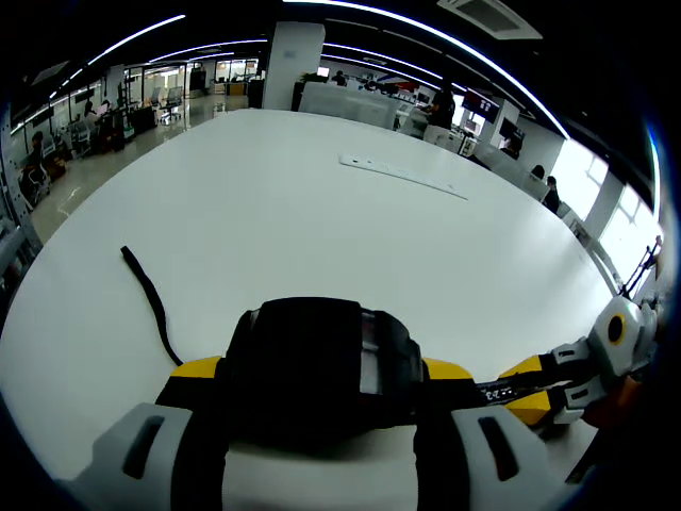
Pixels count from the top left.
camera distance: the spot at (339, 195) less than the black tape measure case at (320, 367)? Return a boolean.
False
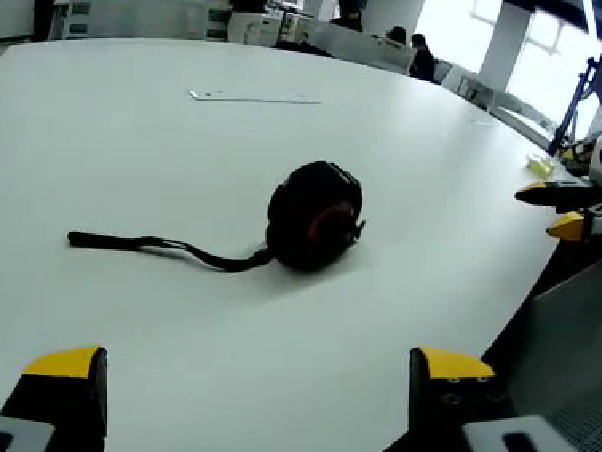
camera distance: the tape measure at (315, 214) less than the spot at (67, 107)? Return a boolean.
True
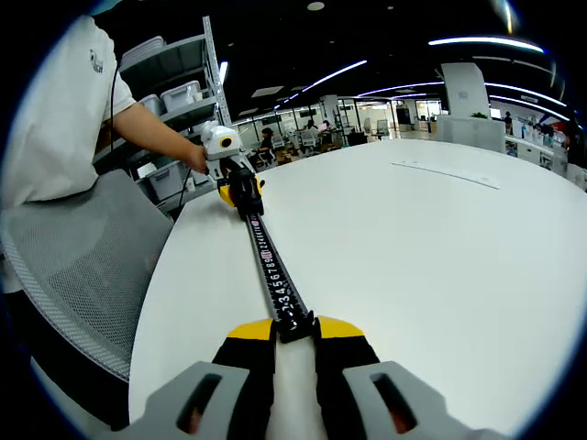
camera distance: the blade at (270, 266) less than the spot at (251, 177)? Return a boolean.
True
